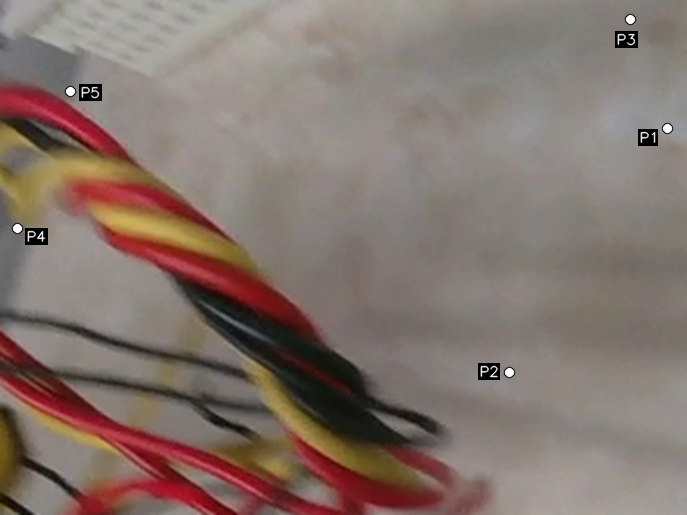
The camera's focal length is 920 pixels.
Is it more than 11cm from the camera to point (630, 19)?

yes

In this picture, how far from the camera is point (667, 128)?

~24.2cm

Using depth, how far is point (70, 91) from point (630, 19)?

~49.8cm

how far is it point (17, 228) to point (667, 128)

~53.2cm

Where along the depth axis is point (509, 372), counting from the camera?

~25.6cm

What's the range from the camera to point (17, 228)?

~66.7cm

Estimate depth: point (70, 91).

~67.6cm

